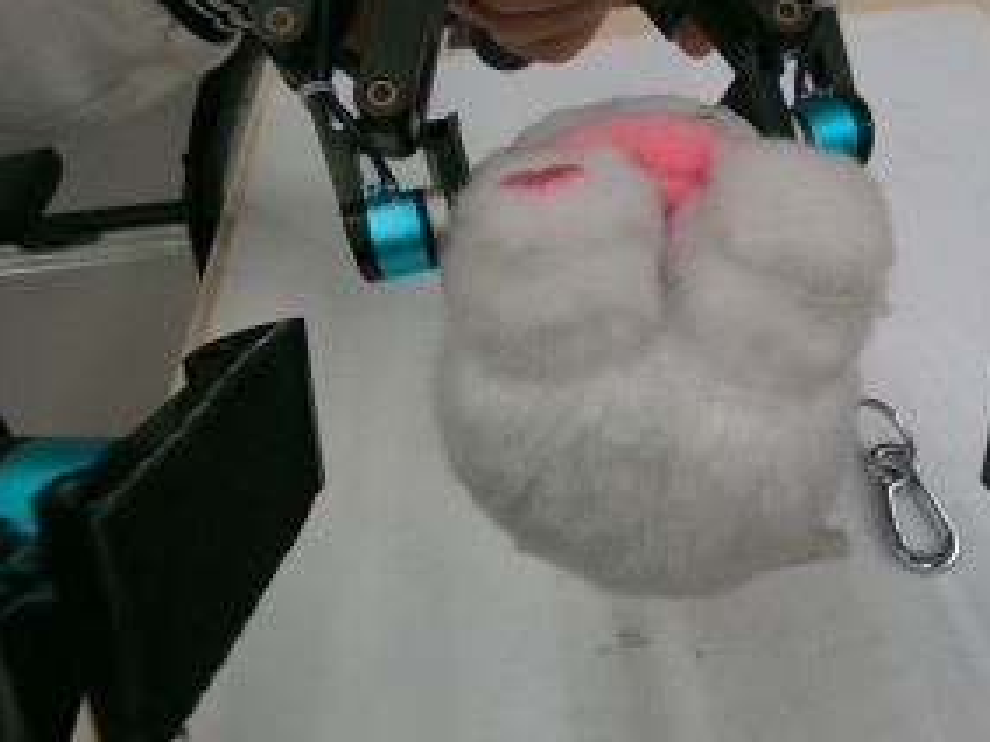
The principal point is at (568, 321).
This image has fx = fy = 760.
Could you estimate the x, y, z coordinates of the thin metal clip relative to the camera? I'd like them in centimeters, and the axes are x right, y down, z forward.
[11.9, 5.3, 27.8]

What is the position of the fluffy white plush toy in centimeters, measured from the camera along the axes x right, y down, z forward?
[0.9, -0.6, 6.6]

